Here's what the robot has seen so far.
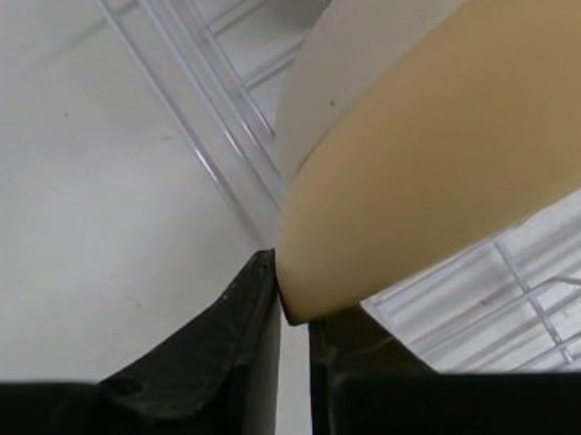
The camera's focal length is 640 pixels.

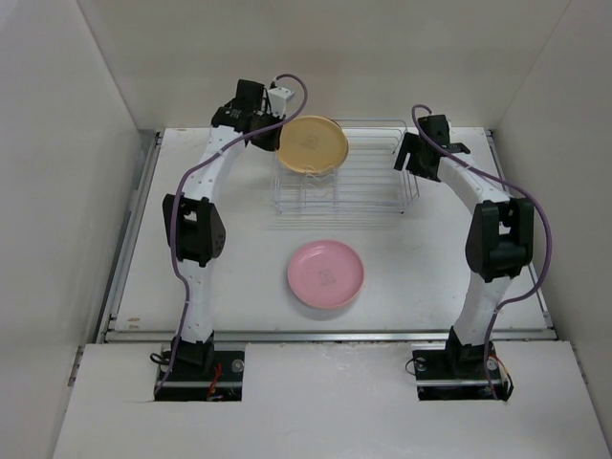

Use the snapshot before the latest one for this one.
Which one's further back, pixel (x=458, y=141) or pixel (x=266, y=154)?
Pixel (x=266, y=154)
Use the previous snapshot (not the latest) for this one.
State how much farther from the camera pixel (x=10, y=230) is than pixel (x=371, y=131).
0.230 m
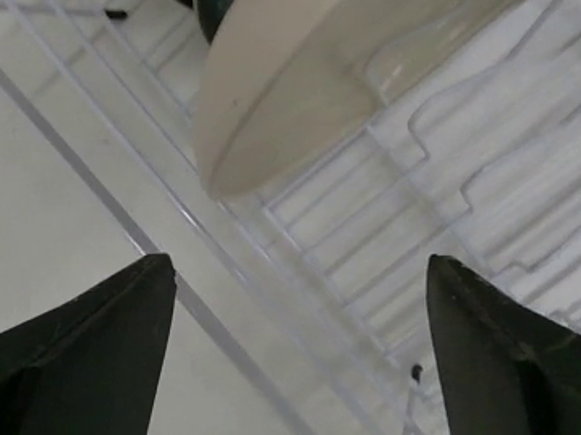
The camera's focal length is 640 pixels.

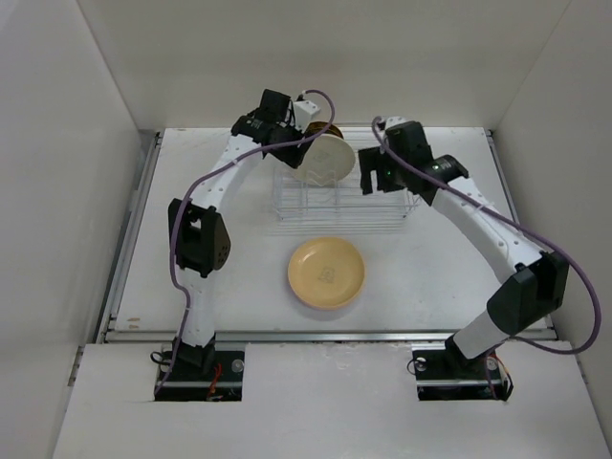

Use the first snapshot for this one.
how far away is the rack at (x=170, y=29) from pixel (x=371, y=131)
0.235 m
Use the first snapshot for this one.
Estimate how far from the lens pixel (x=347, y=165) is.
0.090 m
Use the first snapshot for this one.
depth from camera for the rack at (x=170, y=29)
0.297 m
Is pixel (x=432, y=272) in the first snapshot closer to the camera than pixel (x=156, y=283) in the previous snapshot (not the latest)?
No
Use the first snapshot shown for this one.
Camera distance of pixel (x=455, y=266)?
0.310 m
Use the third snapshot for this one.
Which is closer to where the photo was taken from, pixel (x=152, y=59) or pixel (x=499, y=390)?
Pixel (x=499, y=390)
